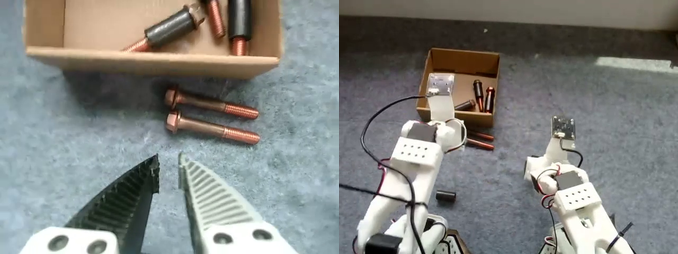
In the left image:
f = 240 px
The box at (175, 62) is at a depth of 14.4 cm.
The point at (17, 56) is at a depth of 19.0 cm.
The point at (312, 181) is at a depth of 19.3 cm.
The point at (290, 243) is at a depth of 19.4 cm.
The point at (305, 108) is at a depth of 19.2 cm.
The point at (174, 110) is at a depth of 18.1 cm.
